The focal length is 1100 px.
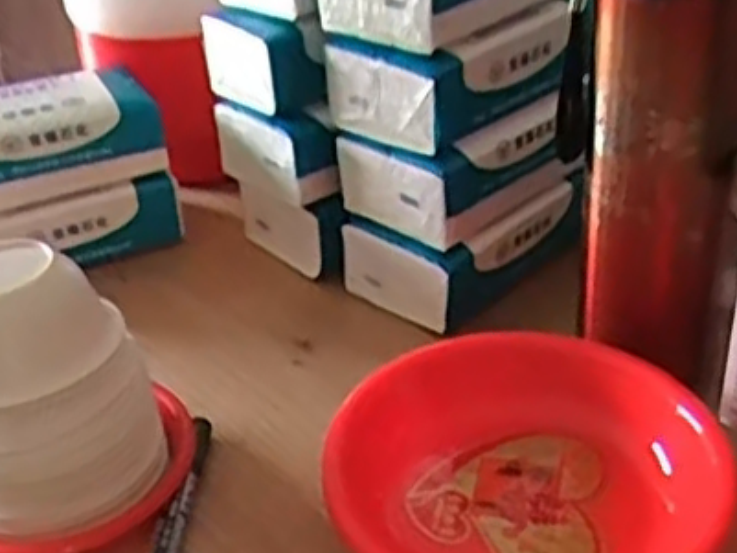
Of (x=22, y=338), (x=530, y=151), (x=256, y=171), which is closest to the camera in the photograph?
(x=22, y=338)

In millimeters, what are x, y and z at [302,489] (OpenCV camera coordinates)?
(-35, 113, 580)

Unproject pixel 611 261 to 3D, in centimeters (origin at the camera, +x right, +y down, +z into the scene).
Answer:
(13.1, -0.8, 59.2)

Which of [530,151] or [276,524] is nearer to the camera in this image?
[276,524]

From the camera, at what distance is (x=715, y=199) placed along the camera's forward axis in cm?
56.2

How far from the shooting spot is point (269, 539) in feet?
1.81

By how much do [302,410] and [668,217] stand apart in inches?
9.05

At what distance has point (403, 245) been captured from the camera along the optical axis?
671 mm

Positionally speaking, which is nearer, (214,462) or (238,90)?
(214,462)

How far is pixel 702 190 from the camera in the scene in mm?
559

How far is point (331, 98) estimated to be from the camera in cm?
67.2

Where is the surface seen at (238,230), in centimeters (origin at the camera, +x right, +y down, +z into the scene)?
(-9.3, -3.3, 78.6)

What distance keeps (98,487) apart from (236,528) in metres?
0.07

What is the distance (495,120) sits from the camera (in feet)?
2.10

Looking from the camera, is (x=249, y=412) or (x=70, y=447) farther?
(x=249, y=412)

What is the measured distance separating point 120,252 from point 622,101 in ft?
1.26

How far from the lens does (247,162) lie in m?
0.73

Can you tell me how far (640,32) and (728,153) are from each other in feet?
0.26

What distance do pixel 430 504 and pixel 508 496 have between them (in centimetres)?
3.9

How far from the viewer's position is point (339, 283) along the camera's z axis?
729 millimetres

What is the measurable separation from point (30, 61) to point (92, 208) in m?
1.30

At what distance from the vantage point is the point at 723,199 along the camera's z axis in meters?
0.56

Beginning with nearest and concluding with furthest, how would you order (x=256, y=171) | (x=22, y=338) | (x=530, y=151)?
(x=22, y=338), (x=530, y=151), (x=256, y=171)
